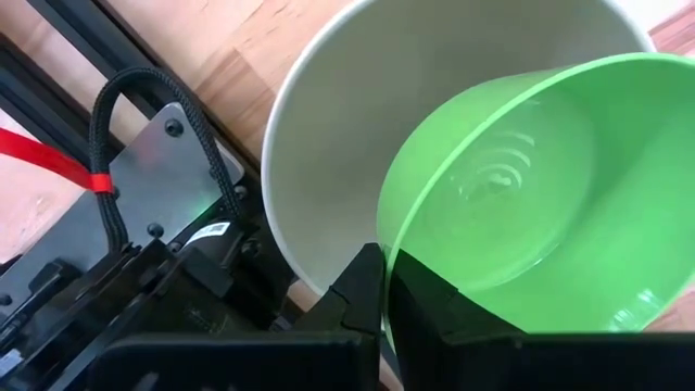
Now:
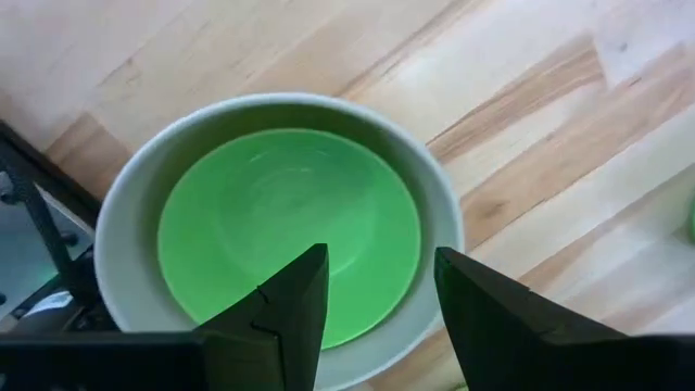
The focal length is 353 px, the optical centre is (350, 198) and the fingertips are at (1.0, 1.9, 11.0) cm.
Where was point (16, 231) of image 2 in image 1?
[176, 163]
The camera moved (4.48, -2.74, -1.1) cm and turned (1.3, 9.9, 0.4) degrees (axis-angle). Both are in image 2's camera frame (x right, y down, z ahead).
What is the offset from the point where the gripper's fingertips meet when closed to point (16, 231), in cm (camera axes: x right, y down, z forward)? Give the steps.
In image 1: (176, 163)
Lens distortion: small
With the camera's turn undone = (176, 163) rotated by (-1.3, -9.9, -0.4) degrees = (92, 169)
Disparity in x = 92 - 16 = 76 px
Pixels from centre = 92 - 350 = -258 px
Depth = (focal length * move right - pixels from centre * move ahead) / disparity = (353 * 4.48 - (-258) * (-1.1)) / 76 = (1581.44 - 283.8) / 76 = 1297.64 / 76 = 17.1 cm
Right of the camera ~ -16.4 cm
Down from the camera ~ 1.6 cm
Offset = (right, down, depth) - fingertips = (-16.4, 1.6, 17.1) - (1.0, 1.9, 11.0) = (-17.4, -0.3, 6.1) cm
If I closed now, would that point be between the fingertips? no
